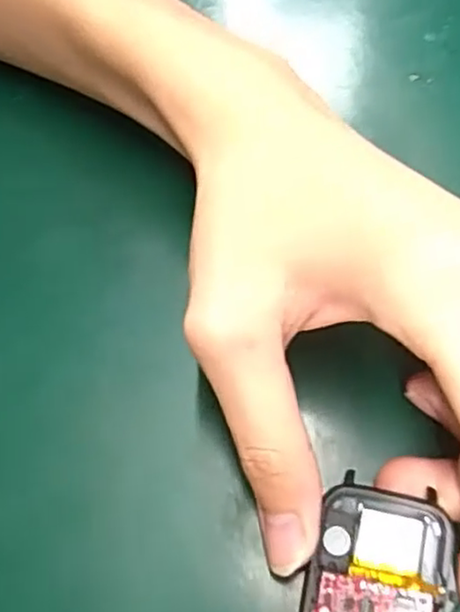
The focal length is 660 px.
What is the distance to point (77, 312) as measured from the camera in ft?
0.766

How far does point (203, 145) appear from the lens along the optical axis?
0.663 ft

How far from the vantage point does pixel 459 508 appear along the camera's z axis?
0.183 m

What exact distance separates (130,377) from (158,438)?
0.023 metres

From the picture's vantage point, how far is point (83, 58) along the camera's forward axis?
236 mm

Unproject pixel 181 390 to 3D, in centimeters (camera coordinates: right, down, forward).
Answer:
(-1.4, 2.6, 20.9)

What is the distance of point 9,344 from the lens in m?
0.231

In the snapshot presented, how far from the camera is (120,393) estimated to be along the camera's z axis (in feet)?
0.708

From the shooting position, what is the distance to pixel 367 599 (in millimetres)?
182

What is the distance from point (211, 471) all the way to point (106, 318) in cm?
6.5

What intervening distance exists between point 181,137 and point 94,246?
5.6cm

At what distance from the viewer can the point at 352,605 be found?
182 millimetres

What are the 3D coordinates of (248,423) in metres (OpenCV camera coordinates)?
(0.005, 0.031, 0.178)

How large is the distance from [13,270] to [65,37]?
0.281 ft

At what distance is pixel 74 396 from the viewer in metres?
0.218

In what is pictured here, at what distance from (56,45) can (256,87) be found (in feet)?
0.284

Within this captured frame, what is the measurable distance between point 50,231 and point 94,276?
27mm

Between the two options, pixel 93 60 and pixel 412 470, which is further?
pixel 93 60

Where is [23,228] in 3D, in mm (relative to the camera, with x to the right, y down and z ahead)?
(-77, -29, 250)
